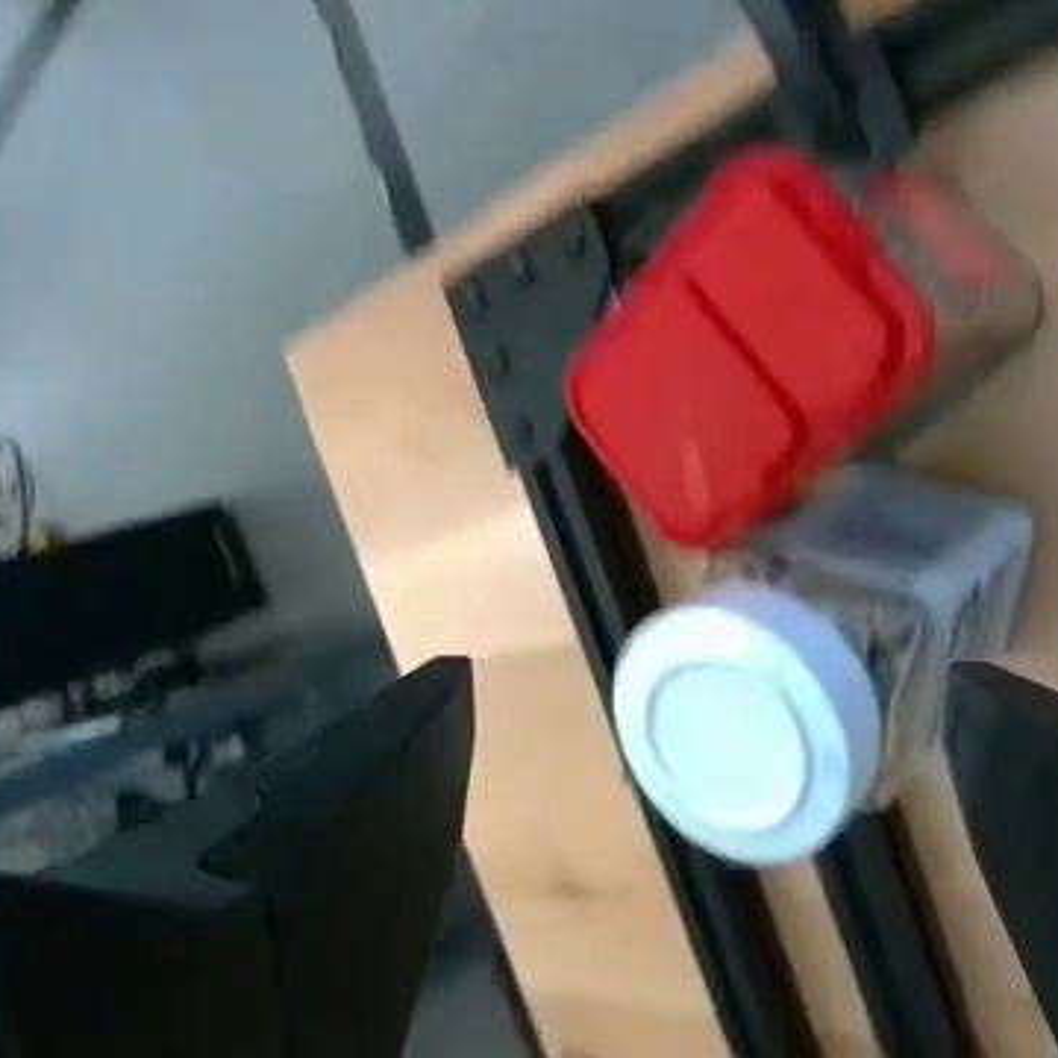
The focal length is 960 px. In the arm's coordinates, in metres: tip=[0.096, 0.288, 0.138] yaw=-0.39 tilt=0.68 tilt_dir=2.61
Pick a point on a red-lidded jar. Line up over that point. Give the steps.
Red-lidded jar: pixel (747, 327)
Spot straight below the gripper: (896, 574)
Offset right in the image ≈ -0.027 m
Offset up in the image ≈ 0.040 m
Image right, in the arm's axes = (cos(yaw), sin(yaw)) = (cos(-0.39), sin(-0.39)) = (0.925, -0.380)
Image up, in the arm's axes = (-sin(yaw), cos(yaw)) = (0.380, 0.925)
Move = offset right × image right + offset up × image up = -0.027 × (0.925, -0.380) + 0.040 × (0.380, 0.925) = (-0.010, 0.047) m
New position = tip + move = (0.096, 0.288) + (-0.010, 0.047) = (0.086, 0.335) m
Length of the move = √((-0.010)² + 0.047²) = 0.048 m
Lined up before the move (within 0.02 m)? 0.048 ≥ 0.02, so no
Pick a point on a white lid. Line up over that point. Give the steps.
White lid: pixel (747, 721)
Spot straight below the gripper: (896, 574)
Offset right in the image ≈ -0.012 m
Offset up in the image ≈ -0.019 m
Image right, in the arm's axes = (cos(yaw), sin(yaw)) = (cos(-0.39), sin(-0.39)) = (0.925, -0.380)
Image up, in the arm's axes = (-sin(yaw), cos(yaw)) = (0.380, 0.925)
Move = offset right × image right + offset up × image up = -0.012 × (0.925, -0.380) + (-0.019) × (0.380, 0.925) = (-0.018, -0.013) m
New position = tip + move = (0.096, 0.288) + (-0.018, -0.013) = (0.078, 0.275) m
Length of the move = √((-0.018)² + (-0.013)²) = 0.022 m
Lined up before the move (within 0.02 m)? 0.022 ≥ 0.02, so no
